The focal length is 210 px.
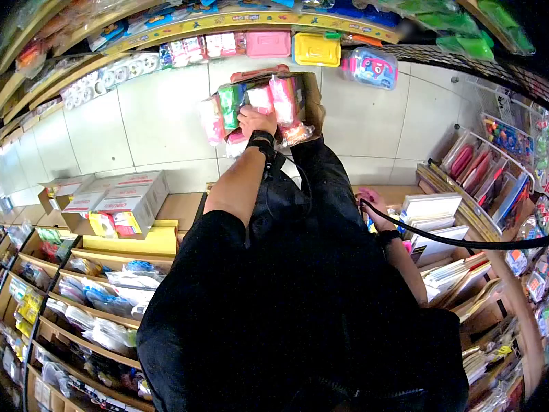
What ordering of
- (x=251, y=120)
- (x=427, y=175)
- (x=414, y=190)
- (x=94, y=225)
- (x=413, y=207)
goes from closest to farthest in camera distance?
(x=251, y=120)
(x=94, y=225)
(x=413, y=207)
(x=427, y=175)
(x=414, y=190)

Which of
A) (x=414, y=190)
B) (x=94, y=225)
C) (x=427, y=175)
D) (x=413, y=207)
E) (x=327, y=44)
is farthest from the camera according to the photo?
(x=414, y=190)

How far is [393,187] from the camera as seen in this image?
1698 mm

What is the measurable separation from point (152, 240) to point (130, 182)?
47.0cm

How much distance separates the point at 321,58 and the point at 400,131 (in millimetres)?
899

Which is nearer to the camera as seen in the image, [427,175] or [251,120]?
[251,120]

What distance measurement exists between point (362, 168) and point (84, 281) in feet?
6.411

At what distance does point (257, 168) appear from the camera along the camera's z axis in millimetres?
425

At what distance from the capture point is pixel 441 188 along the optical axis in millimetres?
1318

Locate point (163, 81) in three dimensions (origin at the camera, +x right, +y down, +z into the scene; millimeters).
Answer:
(-616, -696, 920)

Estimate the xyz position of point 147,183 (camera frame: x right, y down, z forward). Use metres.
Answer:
(-0.769, -0.133, 1.116)

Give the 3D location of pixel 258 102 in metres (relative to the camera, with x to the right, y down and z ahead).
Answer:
(-0.043, -0.289, 0.540)

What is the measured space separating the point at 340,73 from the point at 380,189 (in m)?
1.039

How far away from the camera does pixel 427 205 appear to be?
1.036 meters

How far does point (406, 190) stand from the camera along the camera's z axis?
1.702 meters

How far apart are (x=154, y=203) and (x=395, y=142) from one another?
5.572ft

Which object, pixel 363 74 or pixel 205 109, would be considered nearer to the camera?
pixel 205 109

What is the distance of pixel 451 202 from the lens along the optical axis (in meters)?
1.078

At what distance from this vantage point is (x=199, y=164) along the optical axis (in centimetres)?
125.9

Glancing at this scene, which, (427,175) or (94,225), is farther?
(427,175)

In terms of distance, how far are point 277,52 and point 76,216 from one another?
5.896ft

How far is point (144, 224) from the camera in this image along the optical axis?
94.8 cm

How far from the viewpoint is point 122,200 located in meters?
0.937
